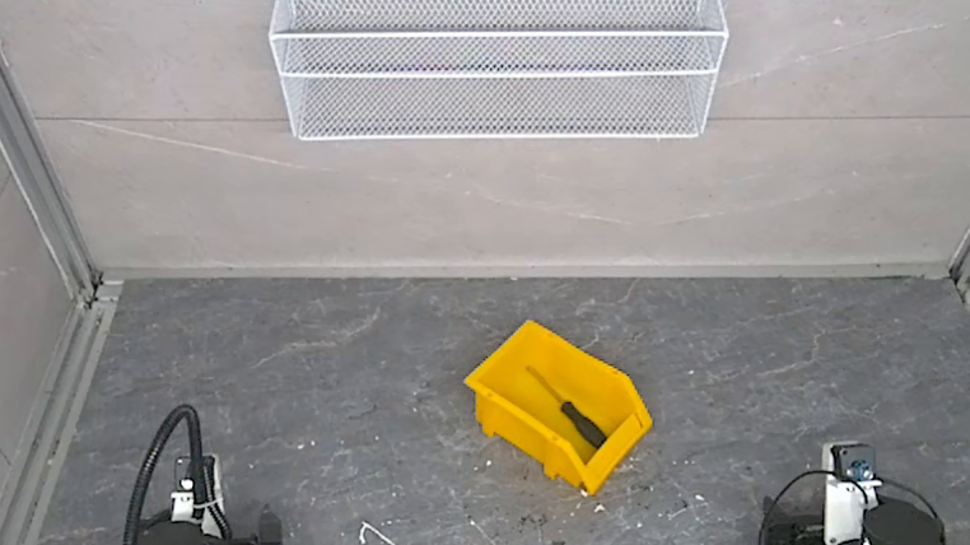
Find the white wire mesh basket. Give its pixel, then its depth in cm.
(332, 31), 94.2 cm
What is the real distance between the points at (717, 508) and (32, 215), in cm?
89.2
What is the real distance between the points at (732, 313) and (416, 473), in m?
0.463
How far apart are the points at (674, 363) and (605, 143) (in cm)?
28.2
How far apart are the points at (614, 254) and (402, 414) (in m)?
0.383
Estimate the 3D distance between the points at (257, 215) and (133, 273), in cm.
20.9
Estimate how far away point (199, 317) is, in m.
1.194
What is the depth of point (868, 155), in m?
1.138
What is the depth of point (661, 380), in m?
1.130
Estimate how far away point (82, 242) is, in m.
1.222
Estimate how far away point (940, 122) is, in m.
1.103
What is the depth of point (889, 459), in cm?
105.6
